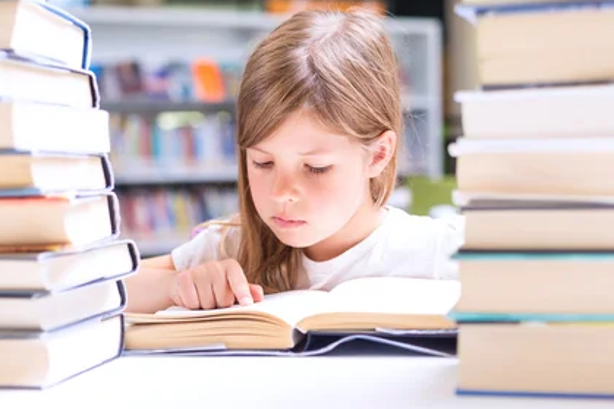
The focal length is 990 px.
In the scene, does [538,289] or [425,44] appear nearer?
[538,289]

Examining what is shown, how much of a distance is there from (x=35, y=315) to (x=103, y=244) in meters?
0.09

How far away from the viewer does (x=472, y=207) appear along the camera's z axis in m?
0.65

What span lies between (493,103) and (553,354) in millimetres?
170

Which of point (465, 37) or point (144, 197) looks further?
point (465, 37)

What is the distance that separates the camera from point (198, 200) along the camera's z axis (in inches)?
197

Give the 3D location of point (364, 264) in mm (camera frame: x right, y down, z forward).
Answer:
(87, 91, 1502)

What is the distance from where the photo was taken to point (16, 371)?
0.73m

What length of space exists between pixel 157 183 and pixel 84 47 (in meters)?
4.25

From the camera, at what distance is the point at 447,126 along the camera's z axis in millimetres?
9090

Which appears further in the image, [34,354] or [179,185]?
[179,185]

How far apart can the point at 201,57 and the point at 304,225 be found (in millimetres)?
3759

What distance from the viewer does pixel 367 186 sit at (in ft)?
5.26

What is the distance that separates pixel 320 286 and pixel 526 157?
2.79 ft

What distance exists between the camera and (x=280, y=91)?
1.39 metres

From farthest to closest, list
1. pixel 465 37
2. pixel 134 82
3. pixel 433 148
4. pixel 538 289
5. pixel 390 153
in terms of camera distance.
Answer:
pixel 465 37 → pixel 433 148 → pixel 134 82 → pixel 390 153 → pixel 538 289

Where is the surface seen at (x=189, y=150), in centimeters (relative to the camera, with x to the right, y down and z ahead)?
(-58, -27, 491)

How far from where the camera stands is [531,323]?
0.65m

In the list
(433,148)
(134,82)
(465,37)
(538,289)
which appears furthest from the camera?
(465,37)

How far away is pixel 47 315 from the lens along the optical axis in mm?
734

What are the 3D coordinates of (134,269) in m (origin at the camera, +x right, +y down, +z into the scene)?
(-0.15, 0.06, 0.85)

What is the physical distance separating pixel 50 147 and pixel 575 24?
0.39 m

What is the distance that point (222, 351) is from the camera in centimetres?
87
